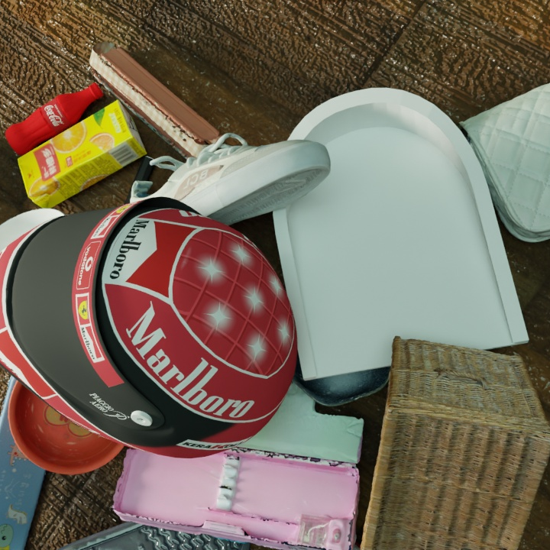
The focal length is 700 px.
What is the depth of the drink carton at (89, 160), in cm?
77.4
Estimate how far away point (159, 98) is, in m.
0.74
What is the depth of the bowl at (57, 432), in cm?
73.7
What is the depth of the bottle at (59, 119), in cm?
79.4
